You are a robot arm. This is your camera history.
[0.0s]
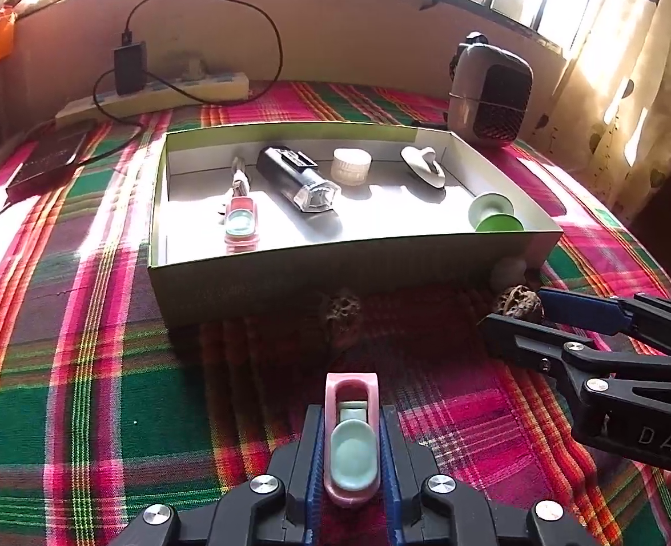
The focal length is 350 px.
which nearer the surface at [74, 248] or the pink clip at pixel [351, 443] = pink clip at pixel [351, 443]
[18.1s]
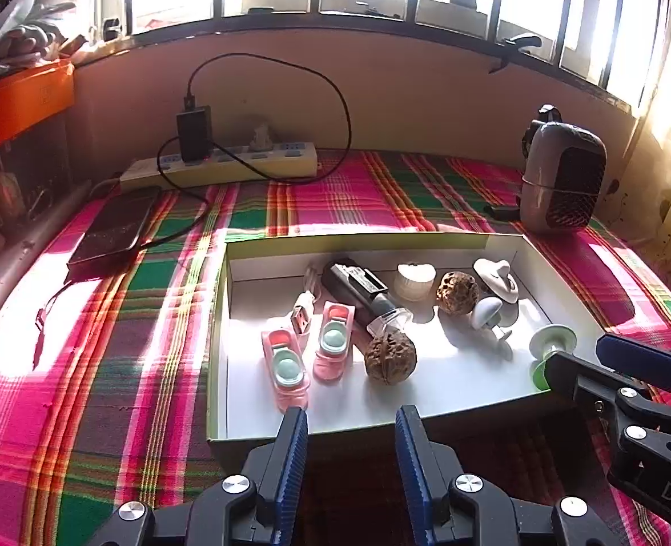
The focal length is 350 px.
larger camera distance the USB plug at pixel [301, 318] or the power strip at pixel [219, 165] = power strip
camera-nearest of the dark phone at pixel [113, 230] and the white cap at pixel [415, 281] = white cap
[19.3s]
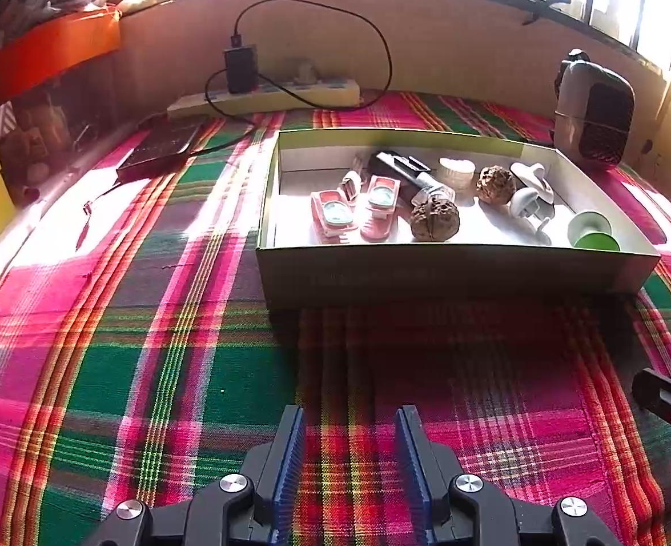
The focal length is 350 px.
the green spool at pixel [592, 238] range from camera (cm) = 16.7
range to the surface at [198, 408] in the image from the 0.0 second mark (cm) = 12.0
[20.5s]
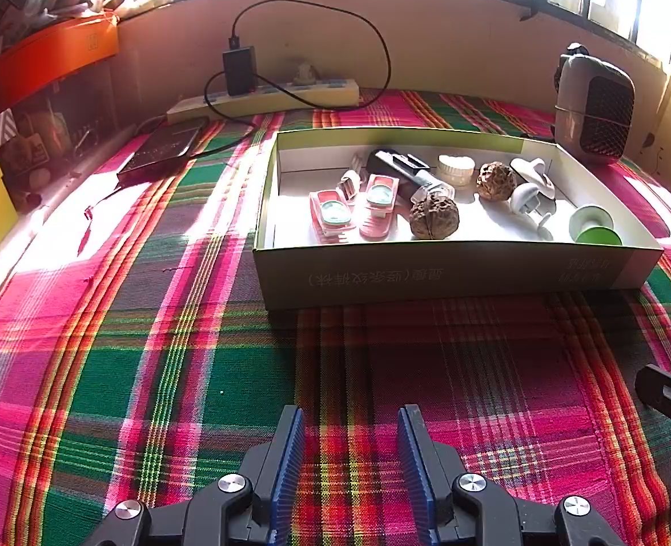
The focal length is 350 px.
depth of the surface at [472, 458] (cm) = 10.7
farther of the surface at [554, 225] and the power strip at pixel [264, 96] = power strip at pixel [264, 96]
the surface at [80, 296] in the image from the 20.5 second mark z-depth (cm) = 18.0
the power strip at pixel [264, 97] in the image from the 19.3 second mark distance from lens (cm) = 40.9
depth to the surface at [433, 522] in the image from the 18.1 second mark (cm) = 6.1
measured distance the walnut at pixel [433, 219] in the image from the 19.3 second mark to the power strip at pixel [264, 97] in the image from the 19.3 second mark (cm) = 33.4
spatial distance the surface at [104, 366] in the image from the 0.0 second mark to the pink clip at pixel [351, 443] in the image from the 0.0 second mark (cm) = 11.0
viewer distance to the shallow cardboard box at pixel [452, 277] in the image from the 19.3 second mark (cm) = 15.4
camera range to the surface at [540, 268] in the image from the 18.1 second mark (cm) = 24.9
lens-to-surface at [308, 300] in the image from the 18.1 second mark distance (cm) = 21.6
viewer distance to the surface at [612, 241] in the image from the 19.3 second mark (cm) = 16.2
